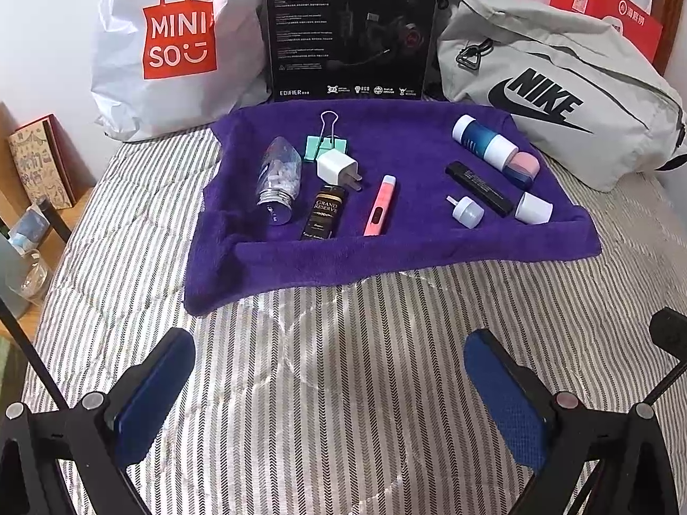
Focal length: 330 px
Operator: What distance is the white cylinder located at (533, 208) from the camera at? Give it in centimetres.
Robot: Approx. 26.1 centimetres
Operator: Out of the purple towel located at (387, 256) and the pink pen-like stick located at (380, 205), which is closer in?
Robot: The purple towel
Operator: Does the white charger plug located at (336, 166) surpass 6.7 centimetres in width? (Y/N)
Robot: N
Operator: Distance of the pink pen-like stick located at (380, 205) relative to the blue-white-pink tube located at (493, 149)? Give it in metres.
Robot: Approx. 0.157 metres
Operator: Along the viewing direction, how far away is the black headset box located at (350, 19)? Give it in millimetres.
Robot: Approx. 333 millimetres
